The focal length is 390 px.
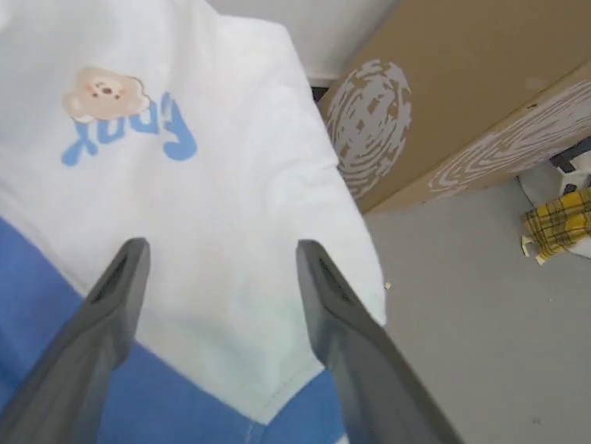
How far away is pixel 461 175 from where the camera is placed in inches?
33.16

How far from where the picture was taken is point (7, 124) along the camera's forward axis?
0.11 m

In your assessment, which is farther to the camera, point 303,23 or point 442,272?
point 442,272

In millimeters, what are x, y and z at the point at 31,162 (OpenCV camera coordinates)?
(-88, -20, 116)

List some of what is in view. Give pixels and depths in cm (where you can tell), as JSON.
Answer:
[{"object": "brown cardboard box", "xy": [506, 37], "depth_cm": 54.6}, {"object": "garment", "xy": [114, 155]}]

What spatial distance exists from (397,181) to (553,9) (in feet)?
1.10

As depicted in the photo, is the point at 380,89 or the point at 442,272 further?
the point at 442,272

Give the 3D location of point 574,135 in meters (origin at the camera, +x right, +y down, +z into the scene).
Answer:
(0.586, -0.185, 0.916)

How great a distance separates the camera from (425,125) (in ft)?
2.23

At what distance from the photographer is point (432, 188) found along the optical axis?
85.9cm

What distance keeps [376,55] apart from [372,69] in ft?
0.08

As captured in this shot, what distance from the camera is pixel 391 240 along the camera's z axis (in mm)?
976

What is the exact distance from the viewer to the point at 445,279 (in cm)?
101.0

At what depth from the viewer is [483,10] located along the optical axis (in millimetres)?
560

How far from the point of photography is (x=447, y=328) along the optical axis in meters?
0.94

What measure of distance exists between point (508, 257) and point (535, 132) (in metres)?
0.54

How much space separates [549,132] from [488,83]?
0.27 metres
